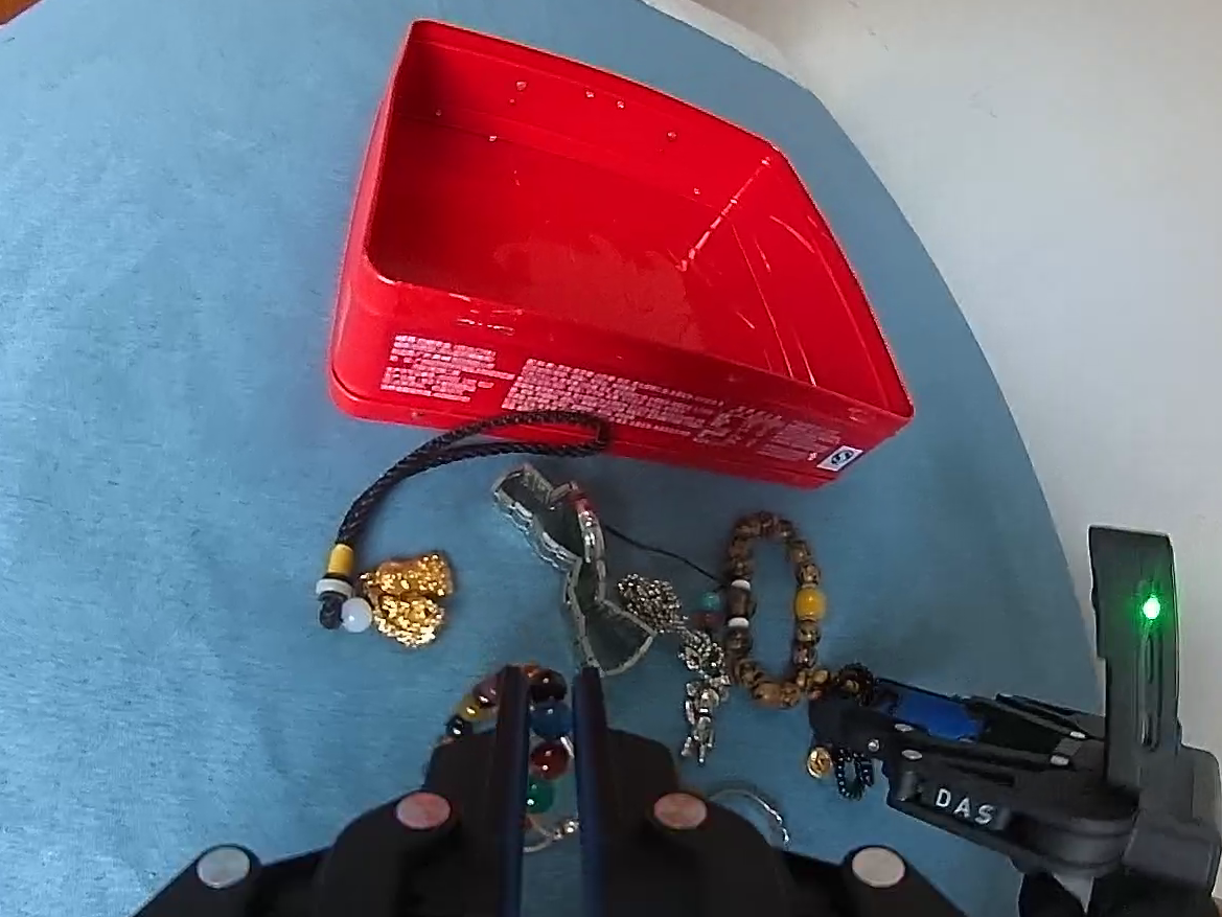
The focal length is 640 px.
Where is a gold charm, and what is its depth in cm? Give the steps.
Position in the image: (402, 590)
Edges: (403, 559), (418, 646)
Size in pixels = sqrt((418 - 403)**2 + (646 - 559)**2) = 88 px
True size ~ 2.8 cm
Distance = focal length * true size / size in pixels = 640 * 2.8 / 88 = 20.4 cm
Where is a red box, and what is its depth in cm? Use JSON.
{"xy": [559, 236], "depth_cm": 31.5}
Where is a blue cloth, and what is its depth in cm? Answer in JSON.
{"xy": [37, 467], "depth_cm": 16.3}
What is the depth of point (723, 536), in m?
0.268
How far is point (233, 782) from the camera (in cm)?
15.5
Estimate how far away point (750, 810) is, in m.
0.215
